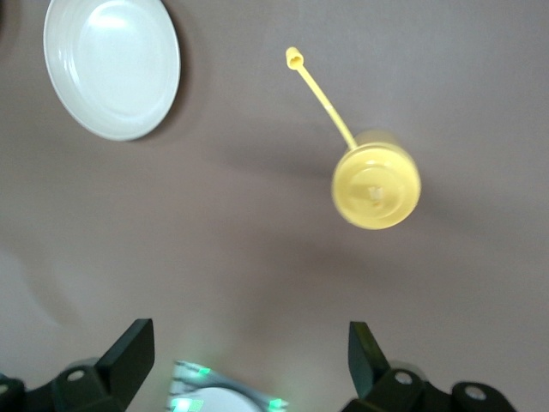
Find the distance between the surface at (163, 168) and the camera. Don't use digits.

eighteen inches

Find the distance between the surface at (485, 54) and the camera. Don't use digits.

thirteen inches

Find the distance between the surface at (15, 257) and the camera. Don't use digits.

twenty-four inches

